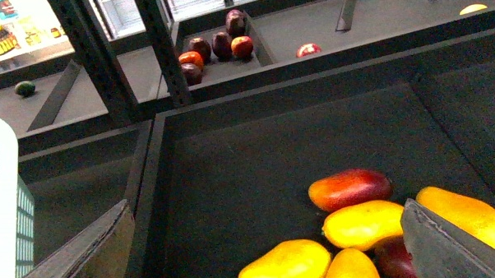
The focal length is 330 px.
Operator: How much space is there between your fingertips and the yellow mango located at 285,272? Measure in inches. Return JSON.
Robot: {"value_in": 14.0}
